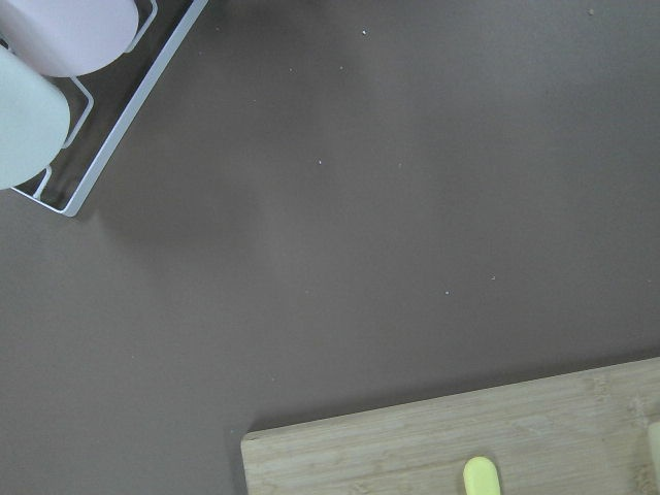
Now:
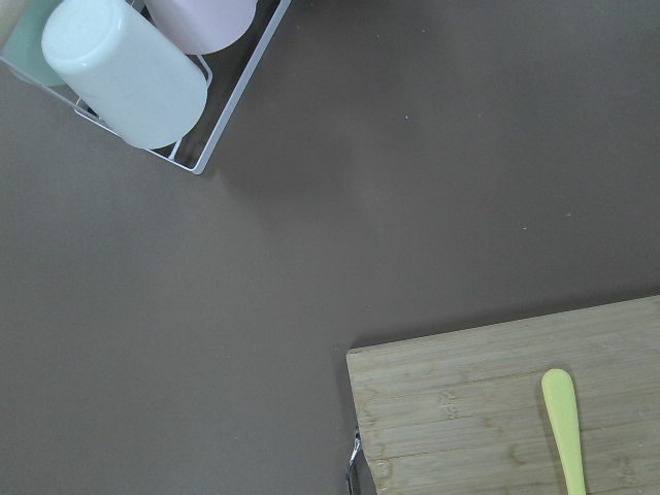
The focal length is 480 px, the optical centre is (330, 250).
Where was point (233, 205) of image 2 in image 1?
[113, 255]
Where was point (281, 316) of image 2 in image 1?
[165, 391]
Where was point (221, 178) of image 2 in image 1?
[99, 222]
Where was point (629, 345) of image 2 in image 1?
[556, 429]
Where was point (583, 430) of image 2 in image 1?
out of view
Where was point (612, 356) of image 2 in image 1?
[538, 440]
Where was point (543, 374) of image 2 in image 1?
[466, 463]
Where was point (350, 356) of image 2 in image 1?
[245, 443]
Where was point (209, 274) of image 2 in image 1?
[79, 339]
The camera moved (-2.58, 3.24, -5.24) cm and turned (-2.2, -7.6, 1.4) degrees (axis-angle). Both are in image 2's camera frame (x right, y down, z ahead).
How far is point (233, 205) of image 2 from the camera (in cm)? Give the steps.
Same point in image 1: (113, 255)
Lens distortion: small
Without the rotation = (113, 255) rotated by (2.2, 7.6, -1.4) degrees = (186, 241)
Shift in x = 186 - 233 = -47 px
Pixels from centre = 186 - 330 = -144 px
Depth = (focal length · move right - pixels from centre · move ahead) / shift = (480 · (-2.58) - (-144) · (-5.24)) / (-47) = (-1238.4 - 754.56) / (-47) = -1992.96 / (-47) = 42.4 cm
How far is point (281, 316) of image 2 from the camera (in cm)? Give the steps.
Same point in image 1: (165, 391)
Lens distortion: small
Without the rotation = (165, 391) rotated by (2.2, 7.6, -1.4) degrees = (238, 370)
Shift in y = 370 - 316 = 54 px
Pixels from centre = 370 - 250 = 120 px
Depth = (focal length · move down - pixels from centre · move ahead) / shift = (480 · 3.24 - 120 · (-5.24)) / 54 = (1555.2 - (-628.8)) / 54 = 2184 / 54 = 40.4 cm
